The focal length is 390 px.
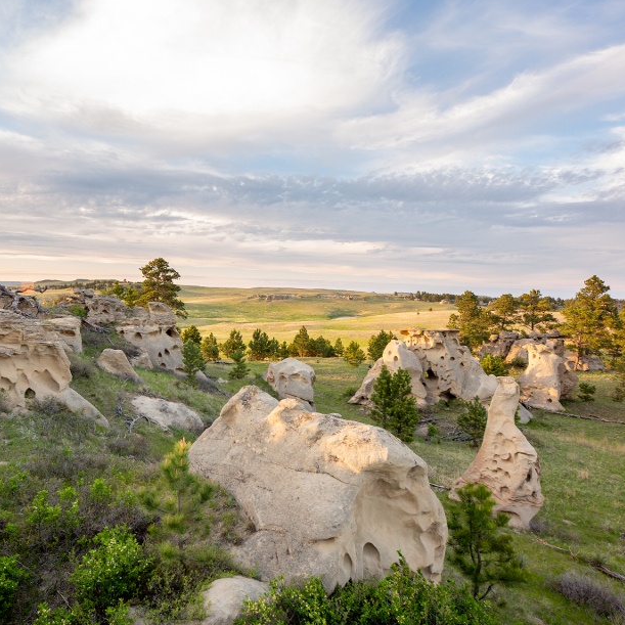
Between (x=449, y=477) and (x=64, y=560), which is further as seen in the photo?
(x=449, y=477)

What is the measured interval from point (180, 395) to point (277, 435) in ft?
60.4

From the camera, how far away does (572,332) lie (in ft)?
203

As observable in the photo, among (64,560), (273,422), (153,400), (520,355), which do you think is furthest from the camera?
(520,355)

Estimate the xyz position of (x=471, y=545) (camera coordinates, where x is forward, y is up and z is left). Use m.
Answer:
(10.88, -6.51, -4.41)

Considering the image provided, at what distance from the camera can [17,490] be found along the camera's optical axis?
31.2 feet

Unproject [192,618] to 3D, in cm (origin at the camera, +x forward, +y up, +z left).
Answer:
(618, -489, 192)

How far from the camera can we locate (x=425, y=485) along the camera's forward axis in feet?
30.6

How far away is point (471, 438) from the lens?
35.4 meters

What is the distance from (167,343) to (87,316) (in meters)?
9.21

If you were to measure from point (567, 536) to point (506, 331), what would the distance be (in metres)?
57.6

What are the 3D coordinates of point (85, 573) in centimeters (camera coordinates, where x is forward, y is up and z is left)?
(648, -439, 382)

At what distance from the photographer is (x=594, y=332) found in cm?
6061

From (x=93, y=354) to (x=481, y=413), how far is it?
30.4 meters

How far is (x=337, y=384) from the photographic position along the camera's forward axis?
53035 mm

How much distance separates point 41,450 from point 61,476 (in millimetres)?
2263

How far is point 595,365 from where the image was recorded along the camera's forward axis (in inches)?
2534

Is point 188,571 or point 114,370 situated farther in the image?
point 114,370

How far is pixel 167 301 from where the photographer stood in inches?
2400

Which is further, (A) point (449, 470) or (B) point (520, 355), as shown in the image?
(B) point (520, 355)

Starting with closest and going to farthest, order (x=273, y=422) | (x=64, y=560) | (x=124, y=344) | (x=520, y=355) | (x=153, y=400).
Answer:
(x=64, y=560), (x=273, y=422), (x=153, y=400), (x=124, y=344), (x=520, y=355)

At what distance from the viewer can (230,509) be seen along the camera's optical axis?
30.6ft

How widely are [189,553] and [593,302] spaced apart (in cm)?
7063
